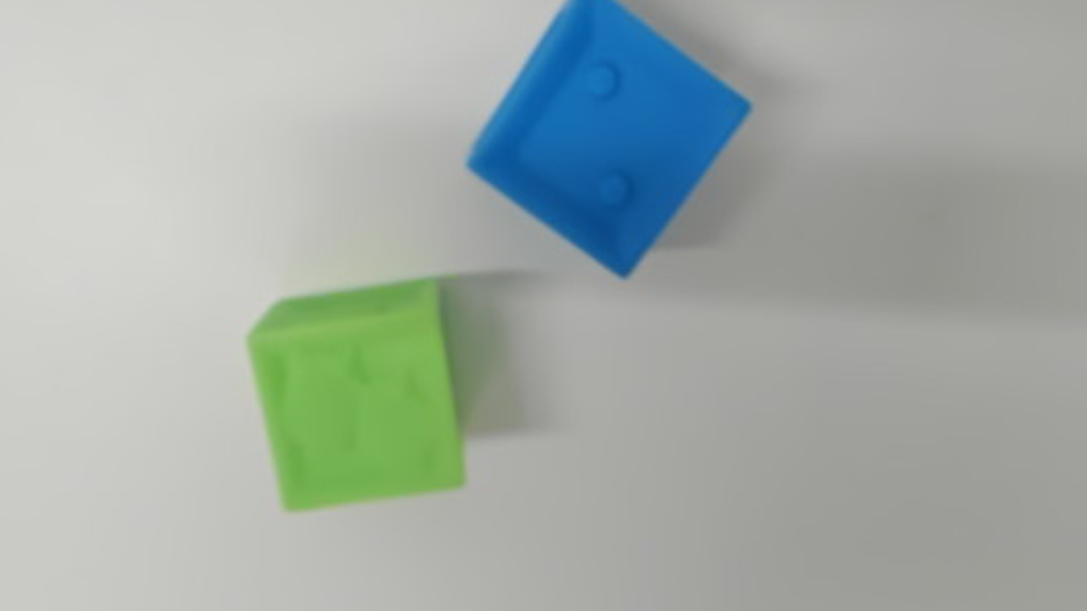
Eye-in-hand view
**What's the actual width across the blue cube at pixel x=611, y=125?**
around 54 mm

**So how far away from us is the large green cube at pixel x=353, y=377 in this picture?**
around 295 mm

